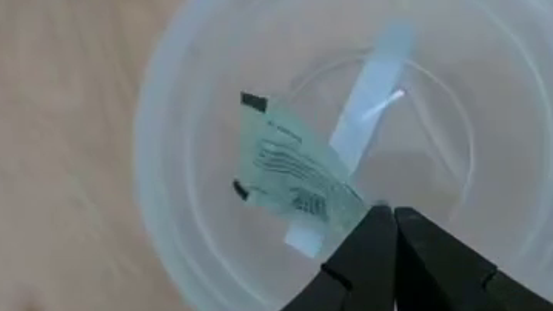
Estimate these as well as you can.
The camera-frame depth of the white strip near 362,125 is 17 centimeters.
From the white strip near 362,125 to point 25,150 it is 12 centimeters.
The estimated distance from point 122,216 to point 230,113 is 5 centimeters.
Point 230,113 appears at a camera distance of 18 centimeters.
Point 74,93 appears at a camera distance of 19 centimeters.
